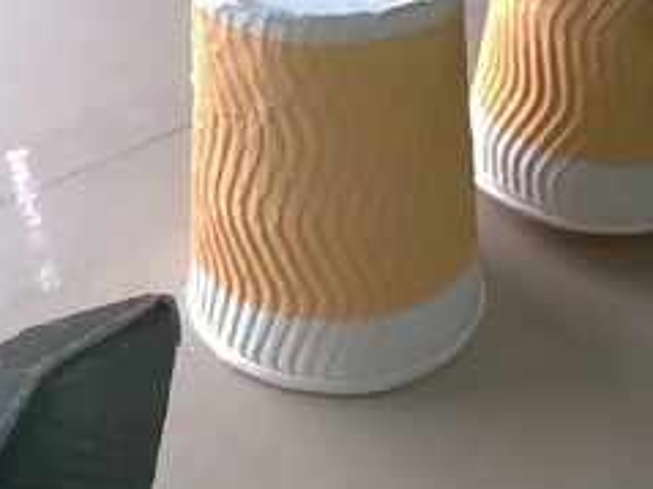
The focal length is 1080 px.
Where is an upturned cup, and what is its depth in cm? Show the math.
Location: (334, 151)
Opposite edges: (192, 150), (471, 150)
Apparent size = 471 - 192 = 279 px
Real size ≈ 6.1 cm
Depth = focal length × real size / apparent size = 1080 × 6.1 / 279 = 23.6 cm
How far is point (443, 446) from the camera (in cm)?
24.5
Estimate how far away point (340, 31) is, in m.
0.207
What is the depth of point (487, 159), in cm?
30.0
